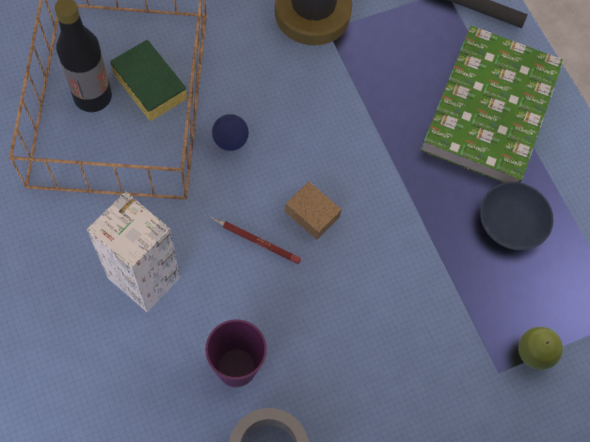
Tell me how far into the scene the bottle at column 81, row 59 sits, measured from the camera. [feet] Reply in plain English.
The depth of the bottle at column 81, row 59 is 4.1 ft.

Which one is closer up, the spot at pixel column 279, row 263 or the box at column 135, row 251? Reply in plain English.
Of the spot at pixel column 279, row 263 and the box at column 135, row 251, the one in front from the camera's view is the box at column 135, row 251.

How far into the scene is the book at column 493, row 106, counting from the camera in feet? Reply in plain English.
The camera sees the book at column 493, row 106 at a depth of 4.6 ft.

